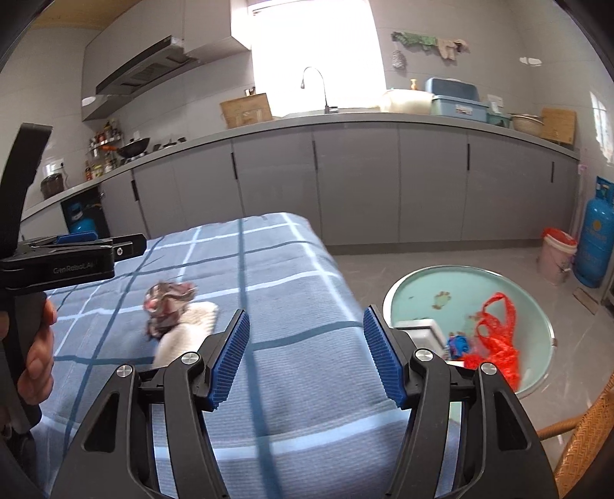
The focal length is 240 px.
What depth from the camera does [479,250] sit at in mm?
1184

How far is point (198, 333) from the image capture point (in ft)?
0.68

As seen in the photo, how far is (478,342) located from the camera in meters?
0.24

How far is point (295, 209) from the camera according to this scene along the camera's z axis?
48.82 inches

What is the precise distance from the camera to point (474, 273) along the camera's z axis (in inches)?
10.71

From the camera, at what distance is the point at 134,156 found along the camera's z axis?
4.593 ft

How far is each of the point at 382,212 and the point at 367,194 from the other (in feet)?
0.42

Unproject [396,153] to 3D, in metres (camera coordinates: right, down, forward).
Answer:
(0.452, -0.482, 1.029)

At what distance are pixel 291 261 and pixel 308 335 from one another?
0.15 m

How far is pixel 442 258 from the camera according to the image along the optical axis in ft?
3.88

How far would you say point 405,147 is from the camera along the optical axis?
1008 millimetres

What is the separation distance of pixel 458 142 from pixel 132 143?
218.1 cm

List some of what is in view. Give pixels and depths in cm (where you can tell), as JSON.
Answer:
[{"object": "wad", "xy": [169, 303], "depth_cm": 20.2}, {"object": "red net bag", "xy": [497, 337]}, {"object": "checked cloth", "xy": [276, 269], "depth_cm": 33.2}, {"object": "wicker chair", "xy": [587, 438]}, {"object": "pale green basin", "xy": [423, 280], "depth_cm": 29.1}]

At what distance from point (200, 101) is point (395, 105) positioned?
1.46 m

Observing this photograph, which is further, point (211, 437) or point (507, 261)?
point (507, 261)

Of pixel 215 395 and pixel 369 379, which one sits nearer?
pixel 215 395

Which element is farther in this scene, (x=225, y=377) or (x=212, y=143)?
(x=212, y=143)

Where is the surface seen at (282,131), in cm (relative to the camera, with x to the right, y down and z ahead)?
(-10.7, -58.8, 105.6)
